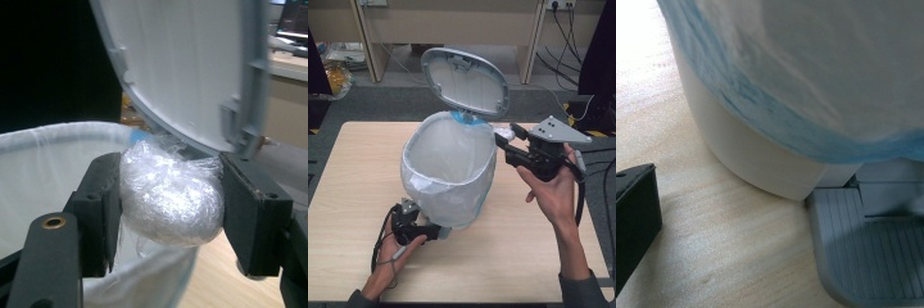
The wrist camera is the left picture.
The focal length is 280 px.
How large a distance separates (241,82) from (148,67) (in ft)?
0.379

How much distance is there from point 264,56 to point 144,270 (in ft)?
0.421

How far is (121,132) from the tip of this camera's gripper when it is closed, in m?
0.183

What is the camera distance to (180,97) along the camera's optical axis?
22.6 cm

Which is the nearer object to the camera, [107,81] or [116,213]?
[116,213]

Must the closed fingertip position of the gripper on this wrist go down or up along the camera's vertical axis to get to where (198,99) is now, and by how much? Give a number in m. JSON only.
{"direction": "up", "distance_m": 0.046}

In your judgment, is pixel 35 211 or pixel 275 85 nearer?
pixel 35 211

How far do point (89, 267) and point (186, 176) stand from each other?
0.143ft

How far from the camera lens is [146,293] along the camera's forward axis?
0.168 metres

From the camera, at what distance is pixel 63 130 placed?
0.287 m

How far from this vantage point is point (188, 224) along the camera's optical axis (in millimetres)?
90

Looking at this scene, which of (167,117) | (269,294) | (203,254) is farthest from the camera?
(203,254)

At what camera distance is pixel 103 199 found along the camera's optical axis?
76mm

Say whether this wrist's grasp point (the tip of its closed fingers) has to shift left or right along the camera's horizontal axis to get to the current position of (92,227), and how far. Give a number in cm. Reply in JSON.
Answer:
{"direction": "left", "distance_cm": 2.1}

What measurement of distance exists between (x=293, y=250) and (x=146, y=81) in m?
0.215

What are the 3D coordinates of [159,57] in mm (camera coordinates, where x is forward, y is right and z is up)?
(224, 4, 78)

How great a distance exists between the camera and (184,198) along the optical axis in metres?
0.093

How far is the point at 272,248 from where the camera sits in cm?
7.8

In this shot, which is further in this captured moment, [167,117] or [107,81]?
[107,81]

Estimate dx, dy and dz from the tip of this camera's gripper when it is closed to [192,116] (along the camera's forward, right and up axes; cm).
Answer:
(10.7, 2.6, 3.6)

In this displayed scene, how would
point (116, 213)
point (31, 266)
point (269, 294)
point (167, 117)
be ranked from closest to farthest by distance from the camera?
point (31, 266) → point (116, 213) → point (167, 117) → point (269, 294)

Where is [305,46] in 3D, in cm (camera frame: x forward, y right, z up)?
(147.1, 78.2, 55.8)

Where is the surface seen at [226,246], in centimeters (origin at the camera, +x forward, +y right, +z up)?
(47.4, 12.2, -15.5)

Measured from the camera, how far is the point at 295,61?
51.83 inches

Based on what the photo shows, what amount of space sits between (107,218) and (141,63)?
20.2 cm

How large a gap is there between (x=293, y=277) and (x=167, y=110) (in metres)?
0.194

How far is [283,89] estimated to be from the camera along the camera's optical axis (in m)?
1.356
